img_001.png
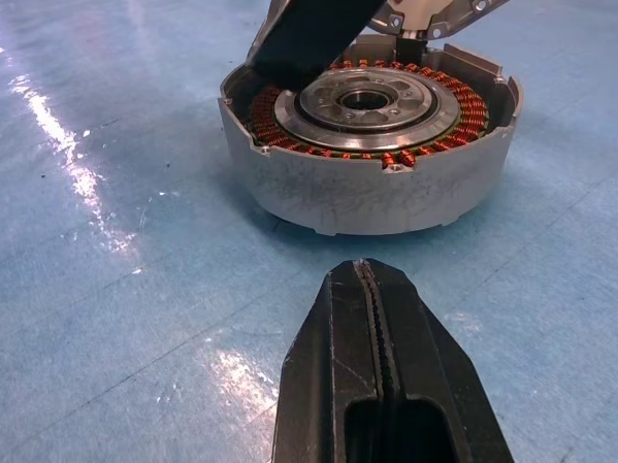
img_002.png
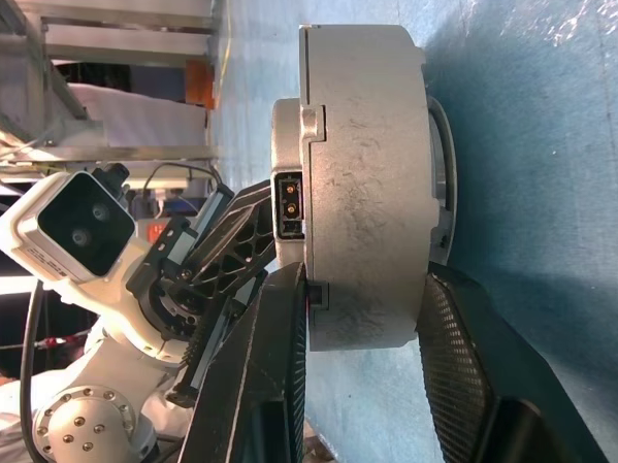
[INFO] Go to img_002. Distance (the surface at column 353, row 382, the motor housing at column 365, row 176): 152 millimeters
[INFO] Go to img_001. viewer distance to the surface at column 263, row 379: 92 millimeters
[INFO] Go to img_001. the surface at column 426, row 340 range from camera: 68 millimeters
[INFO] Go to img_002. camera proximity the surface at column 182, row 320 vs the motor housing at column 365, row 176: the motor housing at column 365, row 176
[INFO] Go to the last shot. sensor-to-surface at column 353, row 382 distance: 206 millimeters
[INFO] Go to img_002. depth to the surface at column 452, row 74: 118 millimeters
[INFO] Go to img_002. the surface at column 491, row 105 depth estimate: 103 millimeters
